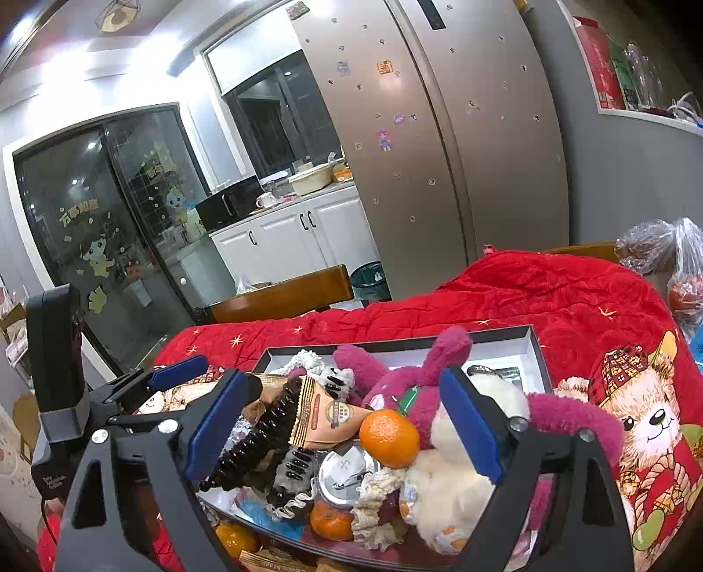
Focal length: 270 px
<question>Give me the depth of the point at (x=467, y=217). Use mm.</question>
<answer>984 millimeters.</answer>
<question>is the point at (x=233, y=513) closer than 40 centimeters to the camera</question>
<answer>Yes.</answer>
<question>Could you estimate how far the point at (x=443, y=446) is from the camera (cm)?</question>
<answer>11.9 centimeters.</answer>
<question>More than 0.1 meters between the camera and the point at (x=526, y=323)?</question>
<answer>Yes.</answer>
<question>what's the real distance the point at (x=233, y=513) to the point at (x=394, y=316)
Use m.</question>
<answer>0.314 meters.</answer>
